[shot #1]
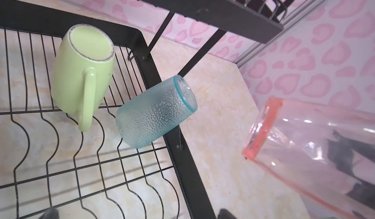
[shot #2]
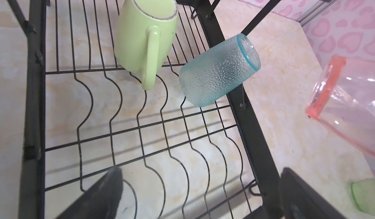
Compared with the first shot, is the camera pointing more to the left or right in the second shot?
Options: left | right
left

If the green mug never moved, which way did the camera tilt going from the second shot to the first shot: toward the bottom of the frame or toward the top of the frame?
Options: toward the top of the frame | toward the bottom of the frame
toward the top of the frame

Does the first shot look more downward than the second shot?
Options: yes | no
no

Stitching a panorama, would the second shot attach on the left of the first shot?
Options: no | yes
yes

